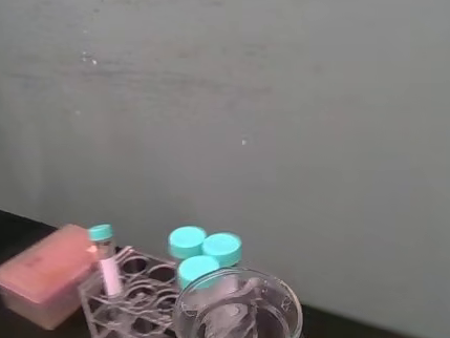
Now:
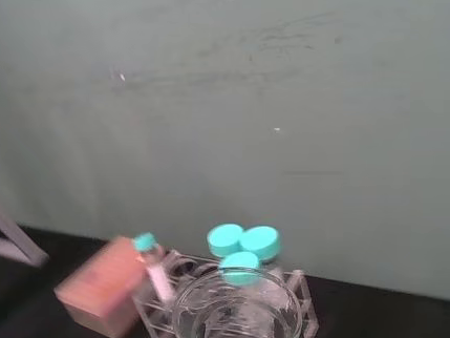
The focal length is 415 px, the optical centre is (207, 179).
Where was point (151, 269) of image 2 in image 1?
[103, 262]
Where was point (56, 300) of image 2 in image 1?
out of view
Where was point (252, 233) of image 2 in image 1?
[214, 239]
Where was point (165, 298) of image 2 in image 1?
[112, 293]
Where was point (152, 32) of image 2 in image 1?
[135, 23]
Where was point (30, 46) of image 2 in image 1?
[1, 11]
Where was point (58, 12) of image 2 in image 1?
out of view
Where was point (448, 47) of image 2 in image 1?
[415, 95]
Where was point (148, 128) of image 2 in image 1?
[112, 119]
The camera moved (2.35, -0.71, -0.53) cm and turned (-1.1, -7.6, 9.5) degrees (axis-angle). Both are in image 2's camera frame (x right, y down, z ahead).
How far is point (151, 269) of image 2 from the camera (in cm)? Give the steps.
Match in image 1: (103, 262)
Lens distortion: small
Without the rotation = (103, 262) rotated by (1.1, 7.6, -9.5) degrees = (174, 263)
Disparity in x = 174 - 151 = 23 px
Pixels from centre = 174 - 207 = -33 px
Depth = (focal length * move right - pixels from centre * move ahead) / disparity = (415 * 2.35 - (-33) * (-0.53)) / 23 = (975.25 - 17.49) / 23 = 957.76 / 23 = 41.6 cm
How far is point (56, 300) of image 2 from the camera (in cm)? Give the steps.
Match in image 1: out of view, so can't triangulate
Depth ≈ 57.3 cm
